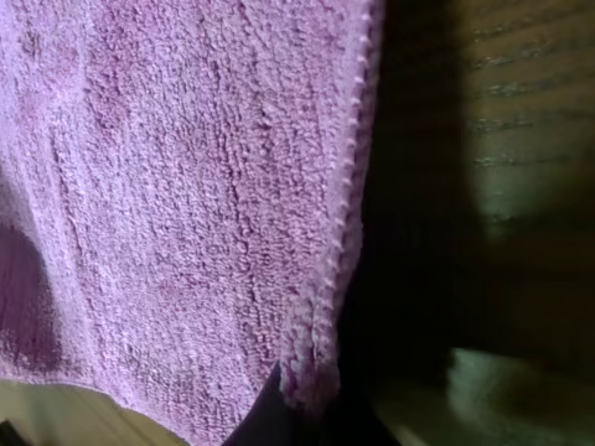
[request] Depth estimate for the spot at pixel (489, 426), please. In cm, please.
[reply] I'd estimate 6.8 cm.
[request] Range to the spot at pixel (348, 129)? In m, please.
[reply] It's roughly 0.068 m from the lens.
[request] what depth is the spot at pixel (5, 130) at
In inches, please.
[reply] It's roughly 8.0 in from the lens.
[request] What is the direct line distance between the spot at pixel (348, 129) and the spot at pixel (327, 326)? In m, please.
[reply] Roughly 0.036 m in a straight line.
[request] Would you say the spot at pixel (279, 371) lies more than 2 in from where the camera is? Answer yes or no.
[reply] Yes.
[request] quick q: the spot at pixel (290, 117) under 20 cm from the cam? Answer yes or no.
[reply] Yes.
